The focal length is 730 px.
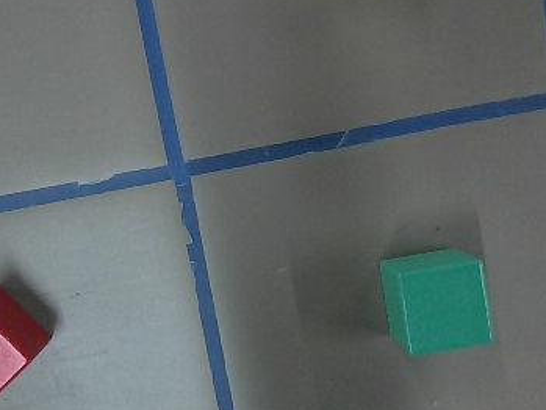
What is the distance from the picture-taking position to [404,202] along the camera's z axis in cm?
45.9

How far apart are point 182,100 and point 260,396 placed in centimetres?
19.4

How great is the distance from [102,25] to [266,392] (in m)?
0.25

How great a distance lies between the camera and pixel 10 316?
0.42 m

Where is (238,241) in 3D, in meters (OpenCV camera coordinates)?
(-0.022, 0.023, 0.453)

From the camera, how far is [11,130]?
1.438 ft

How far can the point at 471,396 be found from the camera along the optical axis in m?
0.47

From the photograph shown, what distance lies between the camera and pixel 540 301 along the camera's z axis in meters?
0.47

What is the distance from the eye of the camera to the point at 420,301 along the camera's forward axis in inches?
16.28

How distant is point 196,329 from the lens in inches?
17.95

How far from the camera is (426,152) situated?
0.46 m

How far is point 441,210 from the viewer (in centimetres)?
46.1

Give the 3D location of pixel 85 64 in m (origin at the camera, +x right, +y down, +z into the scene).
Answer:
(-0.114, -0.085, 0.439)

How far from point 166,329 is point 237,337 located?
0.148 ft

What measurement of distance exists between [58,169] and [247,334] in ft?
0.52

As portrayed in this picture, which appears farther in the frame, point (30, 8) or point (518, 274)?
point (518, 274)

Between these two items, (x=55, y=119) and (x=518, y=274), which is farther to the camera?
(x=518, y=274)

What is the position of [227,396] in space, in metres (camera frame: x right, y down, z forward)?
(-0.029, 0.123, 0.461)

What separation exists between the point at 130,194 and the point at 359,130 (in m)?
0.15

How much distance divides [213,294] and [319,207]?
0.09 metres

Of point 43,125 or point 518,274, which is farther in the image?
point 518,274
